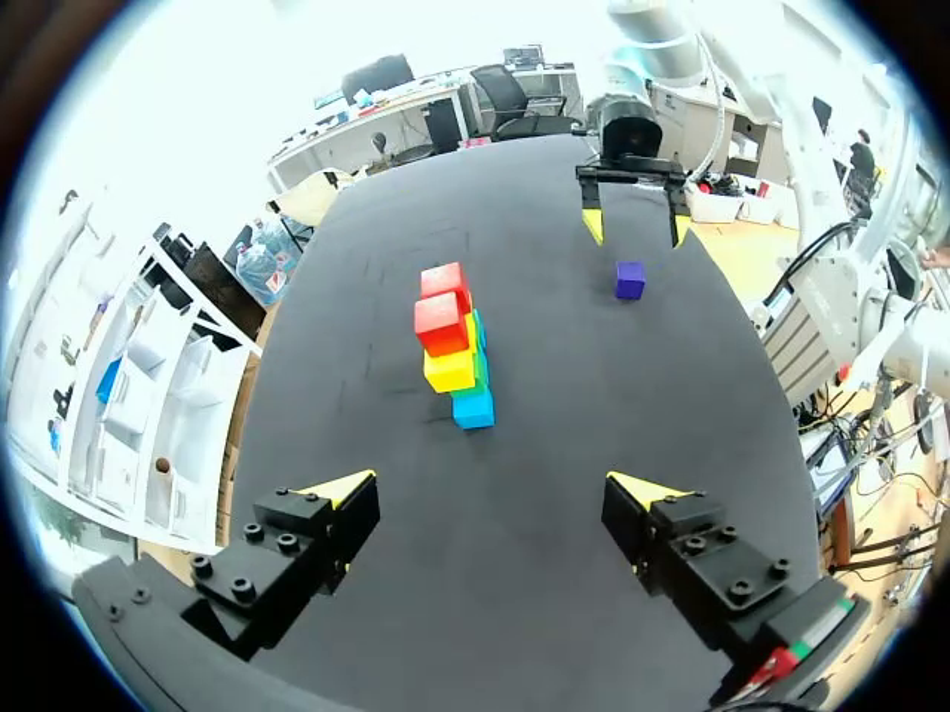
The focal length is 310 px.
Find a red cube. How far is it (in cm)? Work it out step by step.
Location: (440, 330)
Edges: (432, 298), (447, 353)
Apparent size = sqrt((447 - 432)**2 + (353 - 298)**2) = 57 px
Real size ~ 4.0 cm
Depth = focal length * real size / apparent size = 310 * 4.0 / 57 = 21.8 cm
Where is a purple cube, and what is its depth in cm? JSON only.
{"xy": [631, 275], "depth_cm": 30.6}
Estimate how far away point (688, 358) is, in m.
0.28
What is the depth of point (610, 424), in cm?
26.2
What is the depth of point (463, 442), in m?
0.28
